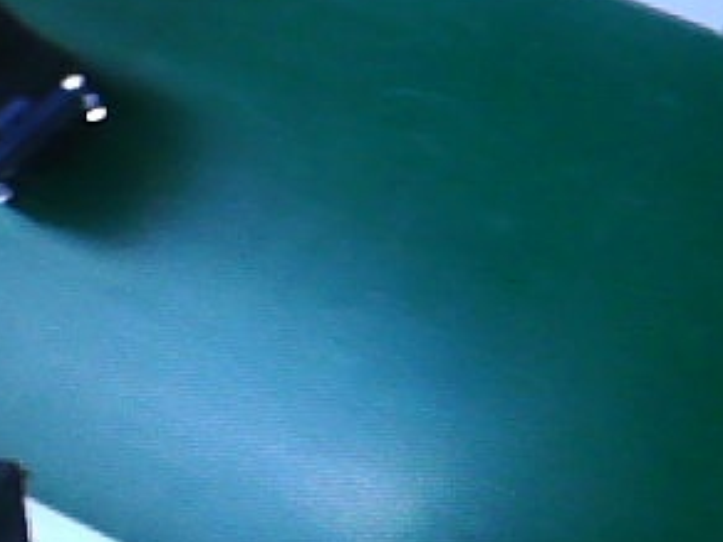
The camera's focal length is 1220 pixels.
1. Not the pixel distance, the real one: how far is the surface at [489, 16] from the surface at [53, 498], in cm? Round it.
~13 centimetres.
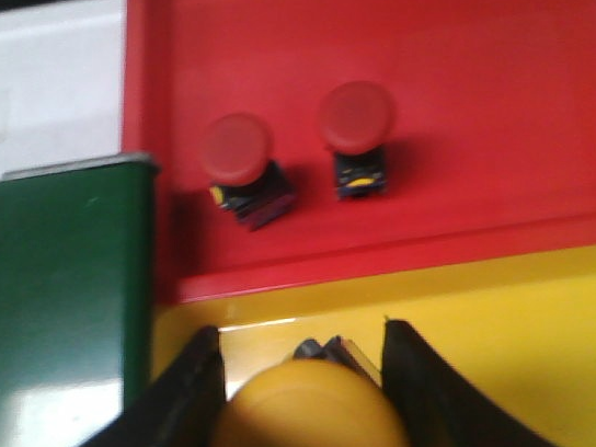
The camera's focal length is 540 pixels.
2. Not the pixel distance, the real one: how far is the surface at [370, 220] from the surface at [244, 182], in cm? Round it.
~9 centimetres.
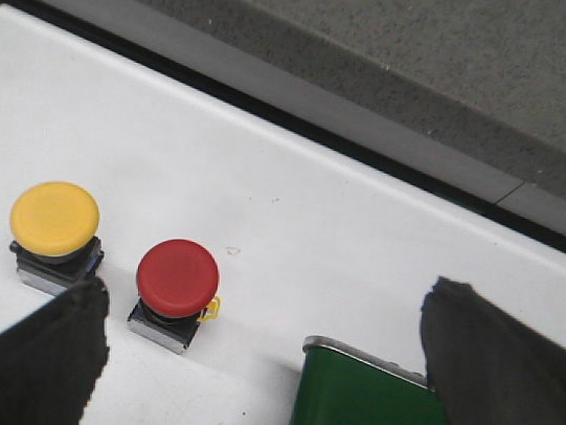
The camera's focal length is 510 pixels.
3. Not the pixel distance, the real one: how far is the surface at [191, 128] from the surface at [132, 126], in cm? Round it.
~4 centimetres.
